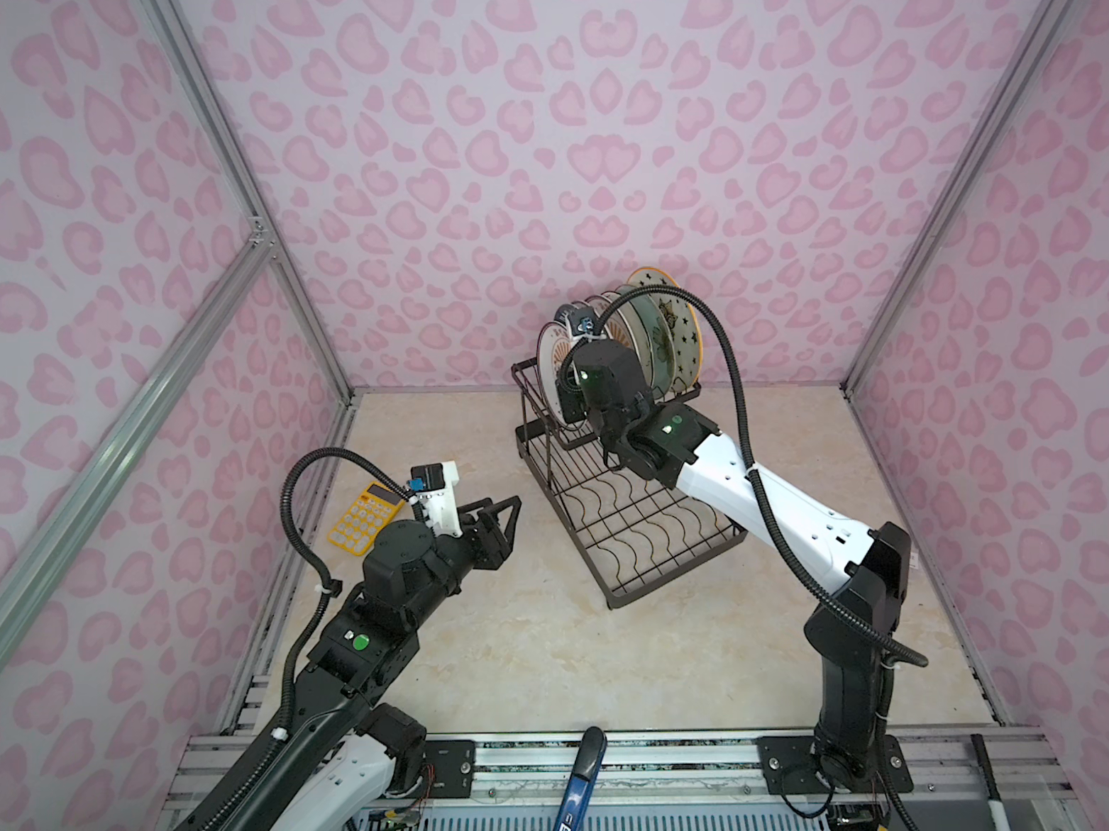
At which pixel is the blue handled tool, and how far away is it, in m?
(593, 744), 0.718 m
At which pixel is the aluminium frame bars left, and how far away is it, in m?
(38, 561), 0.532 m
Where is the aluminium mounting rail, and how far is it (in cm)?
(646, 779), 74.3 cm
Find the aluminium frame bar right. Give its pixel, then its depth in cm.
(1047, 22), 71.9 cm
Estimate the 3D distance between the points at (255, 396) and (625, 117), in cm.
79.3
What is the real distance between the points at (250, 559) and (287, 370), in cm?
36.8
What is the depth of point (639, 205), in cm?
94.7
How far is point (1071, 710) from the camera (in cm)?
73.3
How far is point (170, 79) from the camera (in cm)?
74.4
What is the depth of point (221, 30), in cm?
74.6
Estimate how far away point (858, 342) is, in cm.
118.1
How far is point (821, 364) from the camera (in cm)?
122.8
